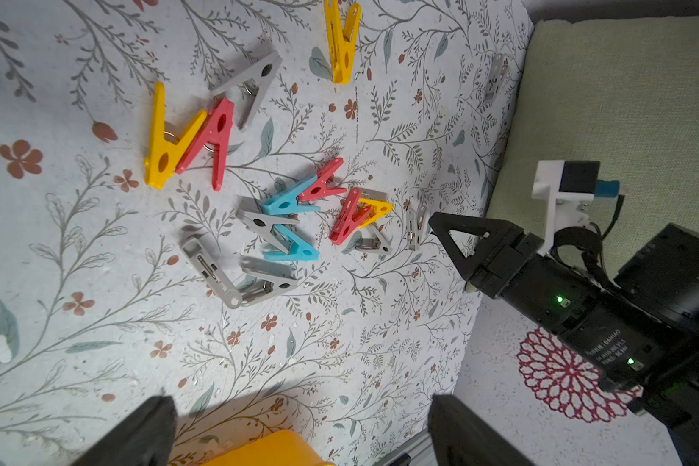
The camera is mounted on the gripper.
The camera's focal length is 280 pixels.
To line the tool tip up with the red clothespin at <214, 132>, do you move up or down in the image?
Up.

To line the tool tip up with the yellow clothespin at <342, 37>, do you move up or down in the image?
Up.

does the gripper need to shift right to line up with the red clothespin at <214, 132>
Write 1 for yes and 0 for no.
0

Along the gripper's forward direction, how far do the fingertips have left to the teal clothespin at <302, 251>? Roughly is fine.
17 cm.

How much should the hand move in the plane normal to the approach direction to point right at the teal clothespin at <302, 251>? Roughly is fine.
Left: 1 cm and down: 3 cm.

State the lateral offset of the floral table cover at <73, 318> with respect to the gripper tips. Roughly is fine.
Left: 14 cm.

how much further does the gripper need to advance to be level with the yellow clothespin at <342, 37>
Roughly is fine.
21 cm.

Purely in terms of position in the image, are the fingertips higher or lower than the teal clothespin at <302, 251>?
Lower.

